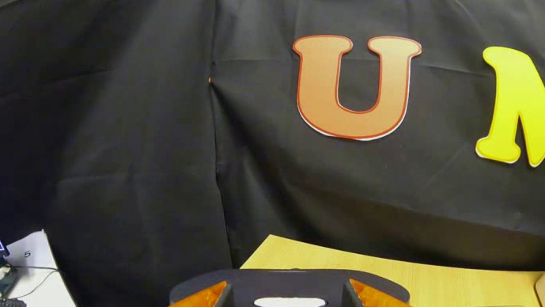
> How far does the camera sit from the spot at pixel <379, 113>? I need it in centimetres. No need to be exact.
Around 51 centimetres
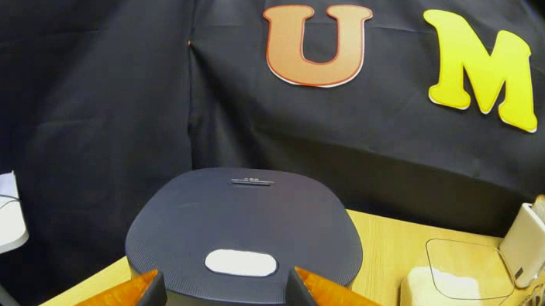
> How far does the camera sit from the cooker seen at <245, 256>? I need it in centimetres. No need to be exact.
Around 17 centimetres
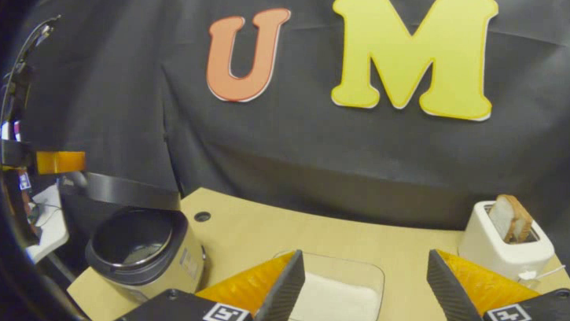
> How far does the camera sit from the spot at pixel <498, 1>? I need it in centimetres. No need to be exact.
Around 26 centimetres
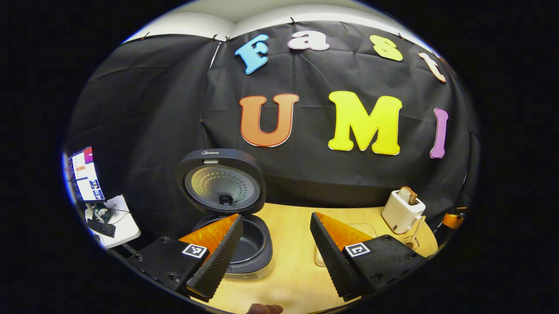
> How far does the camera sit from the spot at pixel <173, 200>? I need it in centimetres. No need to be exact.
Around 63 centimetres
